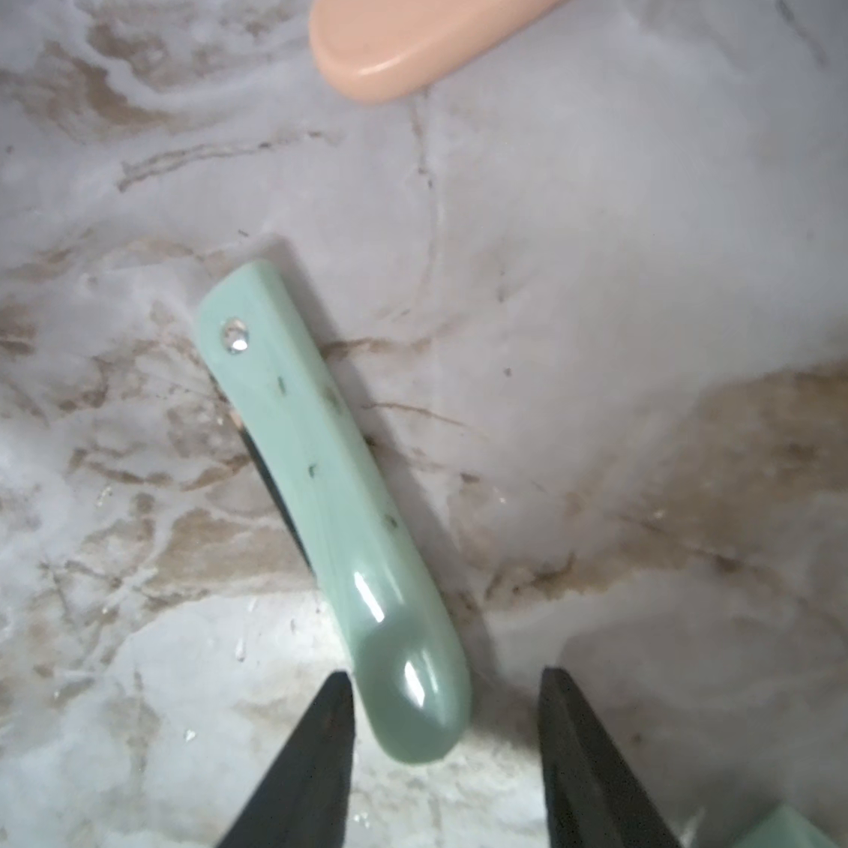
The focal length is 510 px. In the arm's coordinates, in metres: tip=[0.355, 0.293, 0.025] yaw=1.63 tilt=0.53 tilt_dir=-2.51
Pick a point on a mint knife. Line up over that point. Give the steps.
Mint knife: pixel (330, 495)
Where the gripper would land: (451, 699)
Error right in the image ≈ -0.023 m
Error up in the image ≈ 0.035 m
Image right, in the arm's axes = (cos(yaw), sin(yaw)) = (cos(1.63), sin(1.63)) = (-0.059, 0.998)
Image up, in the arm's axes = (-sin(yaw), cos(yaw)) = (-0.998, -0.059)
Move = error right × image right + error up × image up = -0.023 × (-0.059, 0.998) + 0.035 × (-0.998, -0.059) = (-0.034, -0.025) m
New position = tip + move = (0.355, 0.293) + (-0.034, -0.025) = (0.321, 0.268) m
Length of the move = √((-0.034)² + (-0.025)²) = 0.042 m
Already lined up (within 0.02 m)? 0.042 ≥ 0.02, so no
